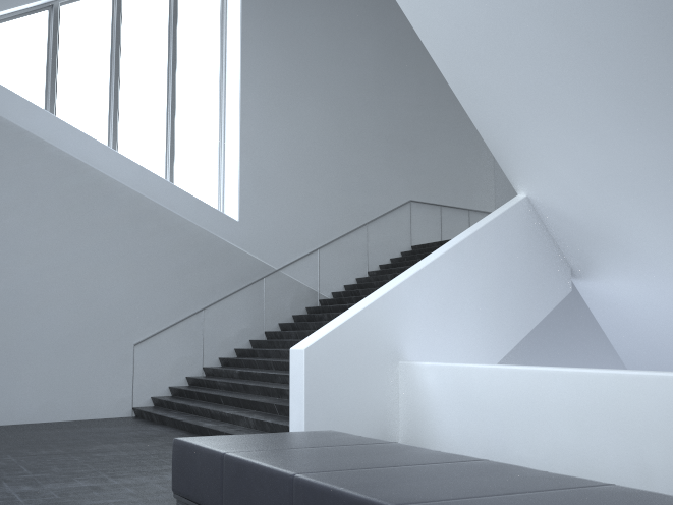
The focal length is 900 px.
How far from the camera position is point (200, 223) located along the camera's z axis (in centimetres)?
1742

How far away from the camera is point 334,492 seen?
5000 mm

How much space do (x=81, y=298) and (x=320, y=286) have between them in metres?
5.63

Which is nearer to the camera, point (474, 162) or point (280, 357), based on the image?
point (280, 357)

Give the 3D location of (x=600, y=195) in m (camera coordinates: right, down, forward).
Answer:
(3.80, -0.82, 13.11)

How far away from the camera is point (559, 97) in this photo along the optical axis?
1166cm

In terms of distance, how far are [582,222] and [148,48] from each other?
9.00 meters

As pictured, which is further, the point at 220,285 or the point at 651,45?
the point at 220,285

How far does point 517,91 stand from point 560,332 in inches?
420

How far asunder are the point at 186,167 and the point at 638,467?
12.0 meters

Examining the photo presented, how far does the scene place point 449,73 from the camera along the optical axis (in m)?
13.2

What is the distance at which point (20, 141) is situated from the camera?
1497cm

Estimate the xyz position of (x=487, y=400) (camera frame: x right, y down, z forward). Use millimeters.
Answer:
(1640, 1610, 9989)

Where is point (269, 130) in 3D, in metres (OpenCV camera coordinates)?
(-1.41, -2.55, 18.79)

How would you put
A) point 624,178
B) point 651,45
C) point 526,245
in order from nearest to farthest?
point 651,45 → point 624,178 → point 526,245

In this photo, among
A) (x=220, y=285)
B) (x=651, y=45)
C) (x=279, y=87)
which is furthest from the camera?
(x=279, y=87)

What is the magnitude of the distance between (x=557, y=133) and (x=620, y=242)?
7.93 ft

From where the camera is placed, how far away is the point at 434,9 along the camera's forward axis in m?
12.0

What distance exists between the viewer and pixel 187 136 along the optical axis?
18.1 m

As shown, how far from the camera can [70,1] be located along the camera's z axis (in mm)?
16391

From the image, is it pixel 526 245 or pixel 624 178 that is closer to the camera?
pixel 624 178

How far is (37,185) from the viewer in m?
15.1

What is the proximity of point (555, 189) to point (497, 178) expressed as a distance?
10169 millimetres
